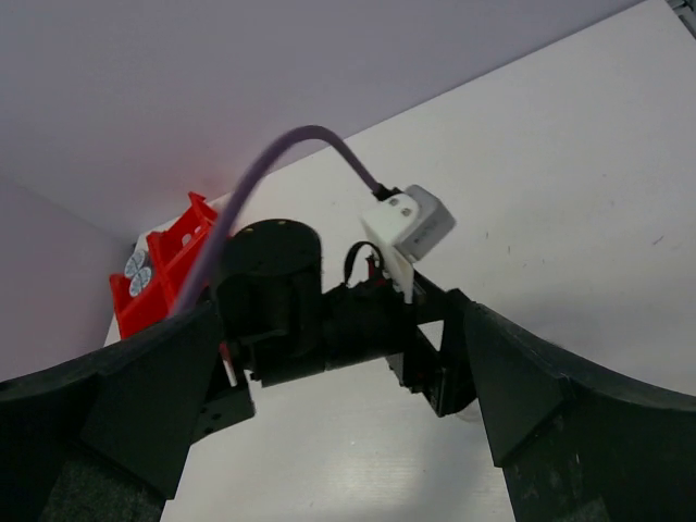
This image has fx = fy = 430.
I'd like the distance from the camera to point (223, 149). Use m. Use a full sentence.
From the lens, point (223, 149) is about 0.808 m away.
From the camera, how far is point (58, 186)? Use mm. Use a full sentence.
The z-distance from the camera to point (58, 186) is 888 mm.
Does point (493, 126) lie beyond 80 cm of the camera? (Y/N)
N.
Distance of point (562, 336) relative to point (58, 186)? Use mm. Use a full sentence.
From point (58, 186) to point (562, 336) it is 982 mm.
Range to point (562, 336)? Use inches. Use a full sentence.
The depth of point (562, 336) is 17.1 in.
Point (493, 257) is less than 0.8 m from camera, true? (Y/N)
Y.
